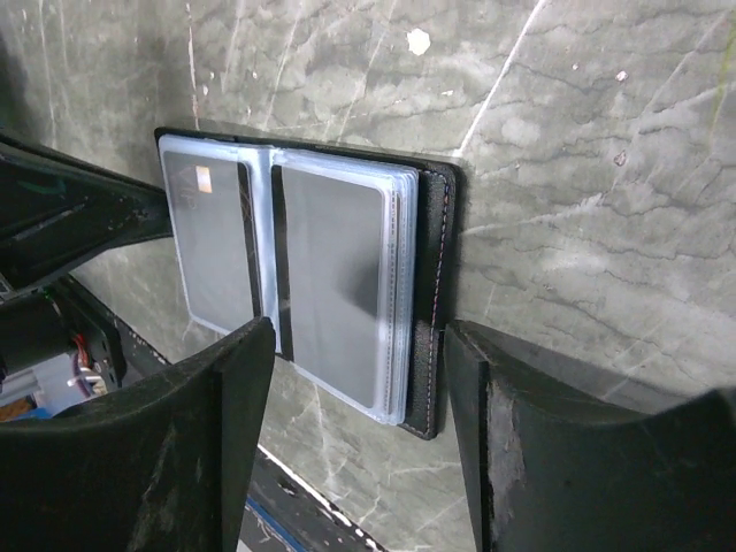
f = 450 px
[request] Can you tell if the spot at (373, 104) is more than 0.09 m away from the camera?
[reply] yep
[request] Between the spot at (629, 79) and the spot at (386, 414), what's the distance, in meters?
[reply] 0.129 m
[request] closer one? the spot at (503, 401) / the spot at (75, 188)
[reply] the spot at (503, 401)
